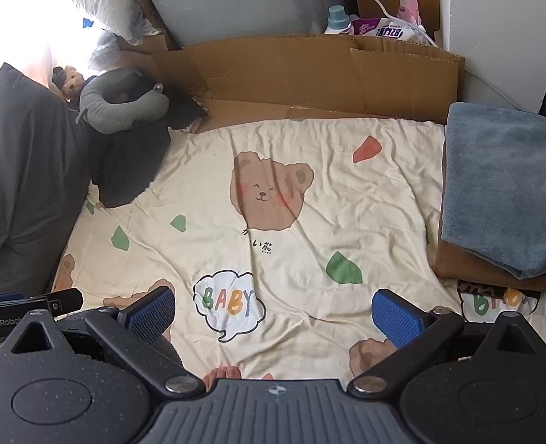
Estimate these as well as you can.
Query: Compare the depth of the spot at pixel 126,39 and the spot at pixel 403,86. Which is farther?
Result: The more distant is the spot at pixel 126,39.
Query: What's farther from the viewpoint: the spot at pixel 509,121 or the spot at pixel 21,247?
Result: That's the spot at pixel 21,247.
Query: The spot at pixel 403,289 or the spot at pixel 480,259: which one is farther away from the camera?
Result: The spot at pixel 403,289 lies farther out.
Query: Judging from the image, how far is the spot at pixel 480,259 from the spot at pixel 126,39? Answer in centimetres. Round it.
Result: Straight line: 106 centimeters.
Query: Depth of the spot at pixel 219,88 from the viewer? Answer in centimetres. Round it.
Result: About 96 centimeters from the camera.
